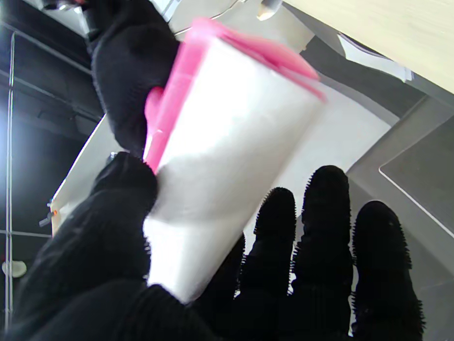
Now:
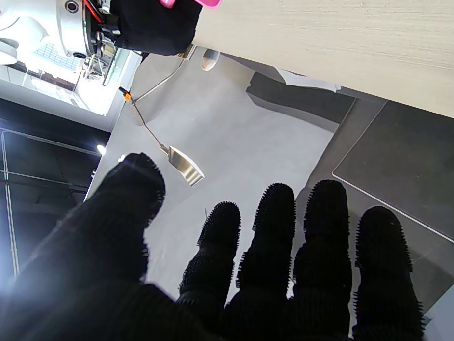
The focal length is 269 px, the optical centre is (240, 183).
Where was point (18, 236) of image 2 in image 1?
[16, 146]
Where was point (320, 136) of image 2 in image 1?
[374, 126]
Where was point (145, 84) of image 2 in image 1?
[187, 18]
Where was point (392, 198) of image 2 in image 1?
[440, 212]
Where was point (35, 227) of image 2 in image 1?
[34, 141]
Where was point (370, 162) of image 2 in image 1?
[426, 168]
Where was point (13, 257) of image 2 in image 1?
[7, 165]
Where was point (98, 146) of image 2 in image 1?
hidden
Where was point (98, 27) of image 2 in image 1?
out of view
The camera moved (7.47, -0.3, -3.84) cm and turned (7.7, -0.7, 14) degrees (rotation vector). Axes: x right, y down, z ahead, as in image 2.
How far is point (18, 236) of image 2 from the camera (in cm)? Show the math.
In image 1: (16, 146)
Lens distortion: small
With the camera's turn undone = (16, 146) rotated by (-7.7, 0.7, -14) degrees = (23, 237)
Parallax in x = 23 - 18 = 5 px, too small to triangulate
Depth by eye ~ 323.0 cm
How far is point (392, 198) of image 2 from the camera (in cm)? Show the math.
In image 1: (440, 212)
Lens distortion: small
With the camera's turn undone = (440, 212) rotated by (-7.7, 0.7, -14) degrees = (453, 198)
Parallax in x = 453 - 392 = 61 px
Pixels from centre = 453 - 240 = 213 px
Depth = (focal length * move right - pixels from centre * move ahead) / parallax = (269 * 7.47 - 213 * (-3.84)) / 61 = (2009.43 - (-817.92)) / 61 = 2827.35 / 61 = 46.4 cm
